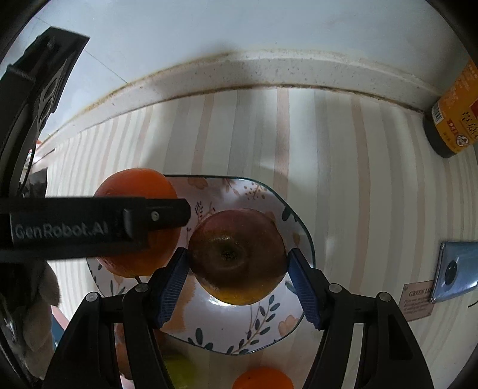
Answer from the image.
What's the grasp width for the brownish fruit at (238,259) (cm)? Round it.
Approximately 6 centimeters

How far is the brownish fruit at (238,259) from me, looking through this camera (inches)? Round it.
Approximately 4 inches

